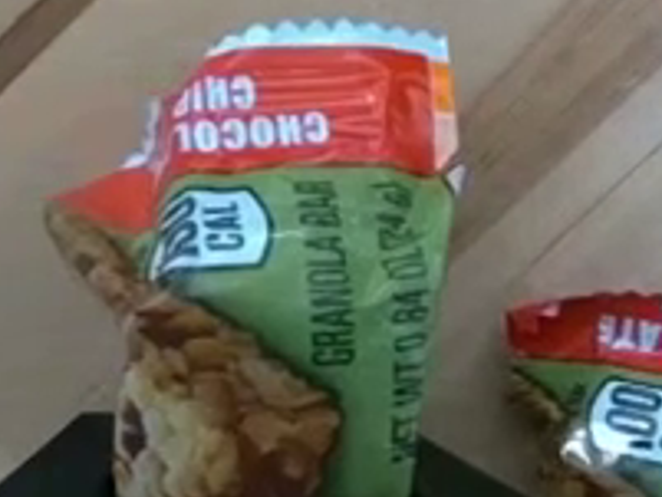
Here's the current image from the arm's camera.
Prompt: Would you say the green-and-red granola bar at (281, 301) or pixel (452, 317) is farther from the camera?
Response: Pixel (452, 317)

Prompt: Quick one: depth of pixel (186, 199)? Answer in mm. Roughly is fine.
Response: 85 millimetres

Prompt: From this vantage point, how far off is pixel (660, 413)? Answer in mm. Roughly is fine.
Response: 104 millimetres

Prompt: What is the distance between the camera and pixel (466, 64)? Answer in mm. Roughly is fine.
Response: 106 millimetres

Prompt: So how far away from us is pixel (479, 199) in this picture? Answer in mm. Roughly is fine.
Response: 110 millimetres

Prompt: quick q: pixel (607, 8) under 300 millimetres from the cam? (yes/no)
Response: Yes

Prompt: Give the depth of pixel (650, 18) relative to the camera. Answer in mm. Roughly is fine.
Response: 110 millimetres

